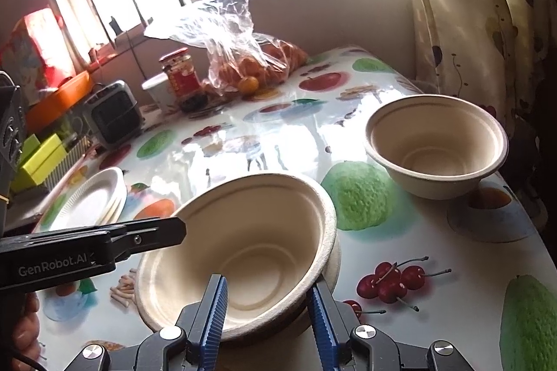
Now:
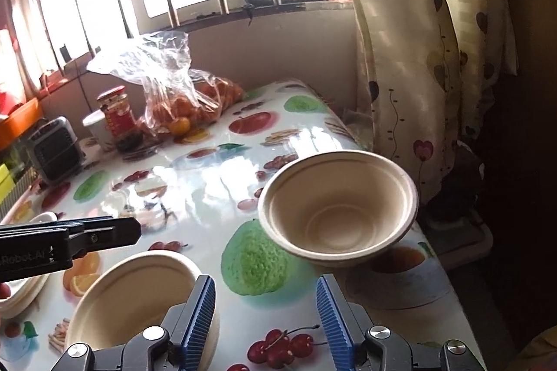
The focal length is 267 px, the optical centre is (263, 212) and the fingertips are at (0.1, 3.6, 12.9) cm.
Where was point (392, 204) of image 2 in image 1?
[481, 144]
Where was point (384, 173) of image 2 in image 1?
[471, 116]
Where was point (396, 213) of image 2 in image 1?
[487, 151]
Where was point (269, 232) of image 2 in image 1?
[380, 157]
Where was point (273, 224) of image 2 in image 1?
[376, 152]
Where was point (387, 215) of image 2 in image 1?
[476, 155]
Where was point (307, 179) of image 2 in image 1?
[399, 120]
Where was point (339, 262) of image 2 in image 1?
[448, 186]
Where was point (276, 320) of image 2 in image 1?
[384, 252]
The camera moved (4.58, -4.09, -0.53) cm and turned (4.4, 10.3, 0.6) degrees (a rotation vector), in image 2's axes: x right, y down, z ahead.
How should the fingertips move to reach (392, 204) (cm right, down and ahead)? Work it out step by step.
Match in image 1: (481, 144)
Lens distortion: too large to triangulate
Depth by eye ≈ 21.3 cm
Right of the camera ≈ 11.2 cm
Down from the camera ≈ -0.7 cm
Offset = (right, down, depth) - fingertips = (11.2, -0.7, 21.3) - (0.1, 3.6, 12.9) = (11.1, -4.3, 8.4) cm
Between the fingers? no
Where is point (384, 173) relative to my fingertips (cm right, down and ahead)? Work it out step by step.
Match in image 1: (471, 116)
Lens distortion: too large to triangulate
Depth by eye ≈ 22.5 cm
Right of the camera ≈ 11.0 cm
Down from the camera ≈ -3.6 cm
Offset = (right, down, depth) - fingertips = (11.0, -3.6, 22.5) - (0.1, 3.6, 12.9) = (10.9, -7.2, 9.6) cm
Between the fingers? no
